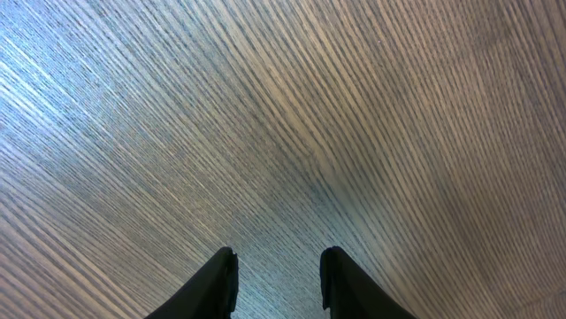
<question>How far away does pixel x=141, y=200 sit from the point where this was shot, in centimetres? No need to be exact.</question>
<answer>14 centimetres</answer>
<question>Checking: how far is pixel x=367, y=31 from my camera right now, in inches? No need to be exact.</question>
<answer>5 inches</answer>
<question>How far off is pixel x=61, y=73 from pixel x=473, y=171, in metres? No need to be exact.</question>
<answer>0.19 metres</answer>
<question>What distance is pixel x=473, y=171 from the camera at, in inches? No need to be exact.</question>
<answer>6 inches</answer>
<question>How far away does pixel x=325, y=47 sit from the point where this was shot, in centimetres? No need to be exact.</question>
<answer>12 centimetres</answer>
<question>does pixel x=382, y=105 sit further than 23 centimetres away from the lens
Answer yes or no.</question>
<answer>No</answer>
